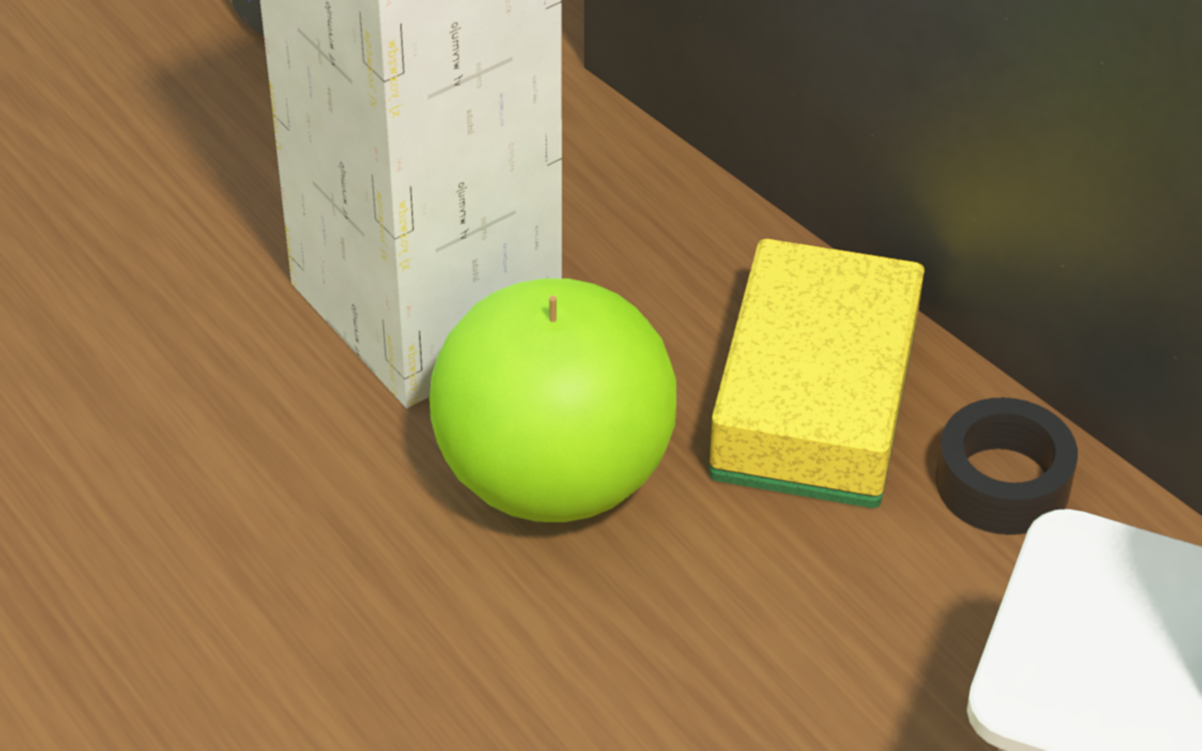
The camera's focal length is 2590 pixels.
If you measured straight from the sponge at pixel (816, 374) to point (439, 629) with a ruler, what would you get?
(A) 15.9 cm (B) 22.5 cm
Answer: (A) 15.9 cm
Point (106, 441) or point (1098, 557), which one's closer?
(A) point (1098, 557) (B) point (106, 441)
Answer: (A) point (1098, 557)
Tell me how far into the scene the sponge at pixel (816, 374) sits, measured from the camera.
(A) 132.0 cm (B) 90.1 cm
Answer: (B) 90.1 cm
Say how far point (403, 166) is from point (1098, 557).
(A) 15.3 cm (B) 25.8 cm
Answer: (B) 25.8 cm
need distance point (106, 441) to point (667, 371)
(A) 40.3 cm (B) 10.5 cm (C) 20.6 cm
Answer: (C) 20.6 cm
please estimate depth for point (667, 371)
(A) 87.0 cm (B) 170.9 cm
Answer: (A) 87.0 cm
